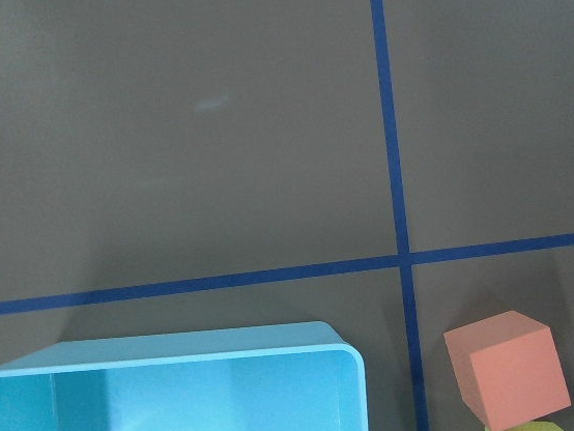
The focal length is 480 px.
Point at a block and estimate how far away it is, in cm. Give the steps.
Pixel: (507, 366)
Opposite edges: (490, 317), (525, 422)
Size in pixels = sqrt((525 - 490)^2 + (422 - 317)^2) = 111 px
Physical size: about 8.2 cm
Distance = focal length * physical size / size in pixels = 480 * 8.2 / 111 = 35.5 cm
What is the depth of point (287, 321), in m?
0.40
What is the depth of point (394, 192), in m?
0.40
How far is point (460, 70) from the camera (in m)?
0.40
